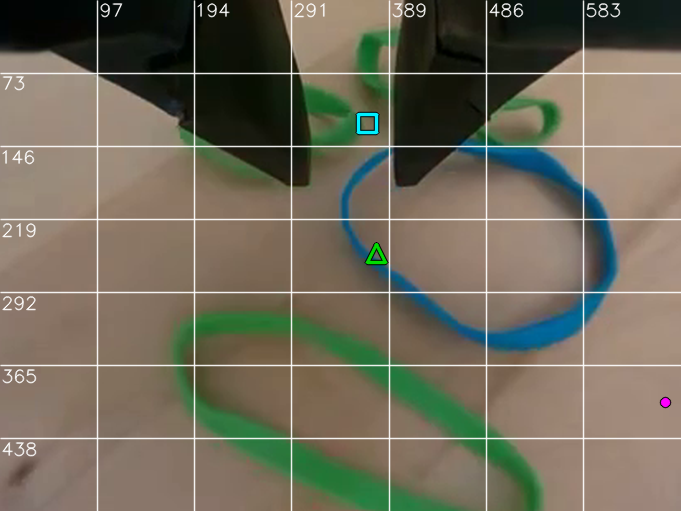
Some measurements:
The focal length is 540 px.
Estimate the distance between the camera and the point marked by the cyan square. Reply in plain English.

About 137 millimeters from the camera.

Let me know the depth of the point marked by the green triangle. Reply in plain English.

Close to 122 millimeters.

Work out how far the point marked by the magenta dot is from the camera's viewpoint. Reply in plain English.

It's 107 millimeters away.

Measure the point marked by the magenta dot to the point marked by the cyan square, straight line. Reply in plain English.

Estimated: 95 millimeters.

